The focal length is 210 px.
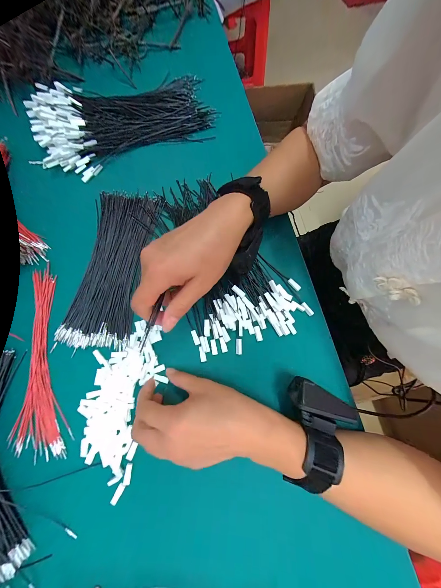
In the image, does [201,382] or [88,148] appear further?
[88,148]

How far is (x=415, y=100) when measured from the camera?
163mm

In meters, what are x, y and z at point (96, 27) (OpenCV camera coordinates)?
(-0.210, -0.453, 0.359)

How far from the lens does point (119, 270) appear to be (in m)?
0.294

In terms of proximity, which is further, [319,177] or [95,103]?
[95,103]

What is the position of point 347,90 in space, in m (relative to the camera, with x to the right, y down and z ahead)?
(0.121, -0.194, 0.202)

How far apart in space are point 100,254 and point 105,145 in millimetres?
184

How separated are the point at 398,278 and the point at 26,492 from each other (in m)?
0.447

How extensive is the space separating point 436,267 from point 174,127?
15.67 inches

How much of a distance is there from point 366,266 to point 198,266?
7.25 inches

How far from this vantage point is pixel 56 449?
24.7cm

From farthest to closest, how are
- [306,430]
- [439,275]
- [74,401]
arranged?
[74,401]
[306,430]
[439,275]

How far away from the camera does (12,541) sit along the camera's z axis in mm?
219

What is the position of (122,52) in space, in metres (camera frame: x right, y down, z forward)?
(-0.174, -0.430, 0.377)

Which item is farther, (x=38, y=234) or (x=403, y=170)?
(x=38, y=234)

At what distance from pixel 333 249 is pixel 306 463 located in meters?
0.262

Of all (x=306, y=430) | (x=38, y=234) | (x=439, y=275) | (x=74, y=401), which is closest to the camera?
(x=439, y=275)

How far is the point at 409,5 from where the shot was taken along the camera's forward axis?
133mm

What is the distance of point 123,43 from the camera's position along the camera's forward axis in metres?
0.367

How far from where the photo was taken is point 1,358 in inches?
10.31

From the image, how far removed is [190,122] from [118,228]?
217 mm

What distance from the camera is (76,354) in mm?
272

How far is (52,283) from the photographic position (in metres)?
0.294
